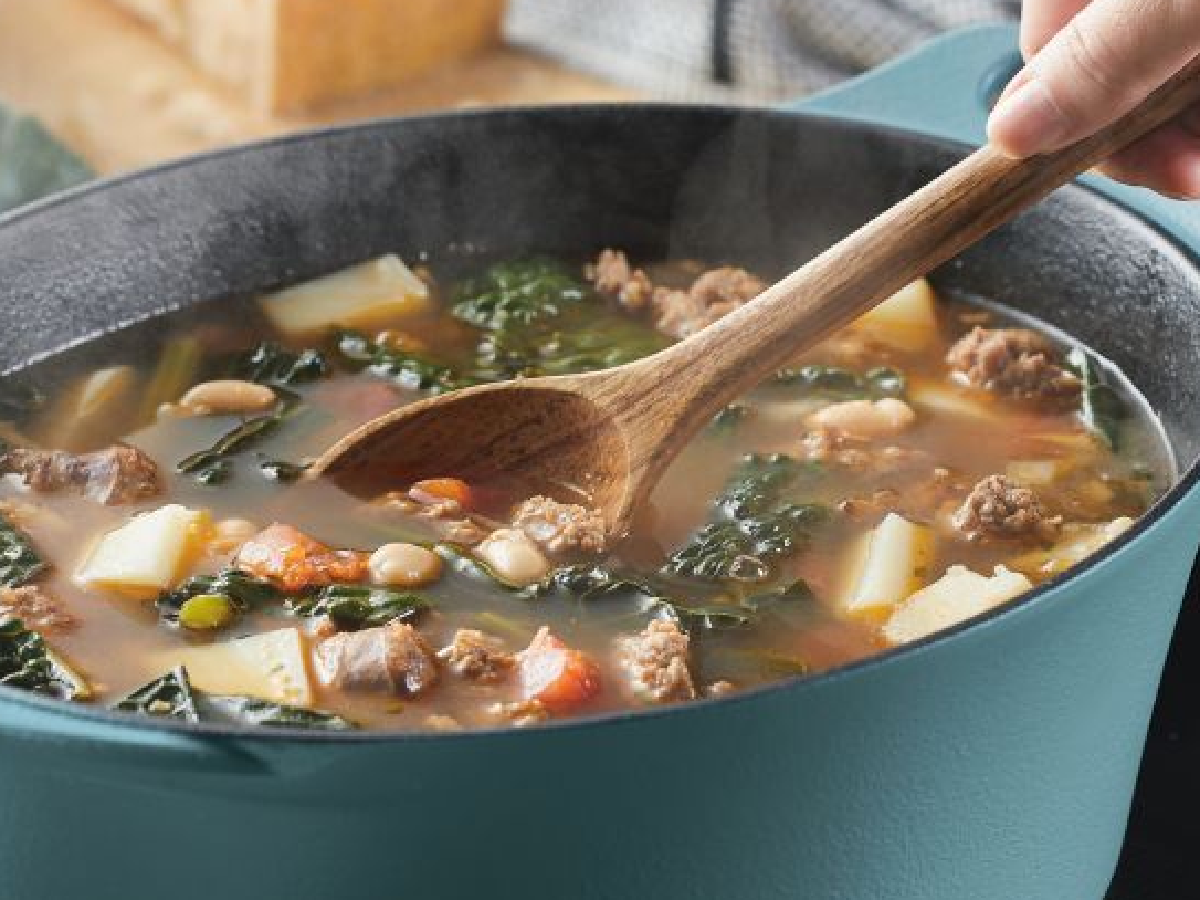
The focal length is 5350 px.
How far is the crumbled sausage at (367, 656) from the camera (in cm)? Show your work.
Endpoints: (315, 675), (434, 655)
Real size ≈ 2.4 cm
Apparent size = √((434 − 315)² + (675 − 655)²) = 121 px
Distance from the camera = focal length × real size / apparent size = 5350 × 2.4 / 121 = 106.1 cm
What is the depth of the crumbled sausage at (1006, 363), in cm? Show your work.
Endpoints: (948, 349), (1084, 391)
Real size ≈ 3.1 cm
Apparent size = √((1084 − 948)² + (391 − 349)²) = 142 px
Distance from the camera = focal length × real size / apparent size = 5350 × 3.1 / 142 = 116.8 cm
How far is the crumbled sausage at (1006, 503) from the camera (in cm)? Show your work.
Endpoints: (949, 519), (1050, 519)
Real size ≈ 2.1 cm
Apparent size = 1050 − 949 = 101 px
Distance from the camera = focal length × real size / apparent size = 5350 × 2.1 / 101 = 111.2 cm
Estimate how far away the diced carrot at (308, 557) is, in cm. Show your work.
Endpoints: (245, 541), (354, 584)
Real size ≈ 2.4 cm
Apparent size = √((354 − 245)² + (584 − 541)²) = 117 px
Distance from the camera = focal length × real size / apparent size = 5350 × 2.4 / 117 = 109.7 cm
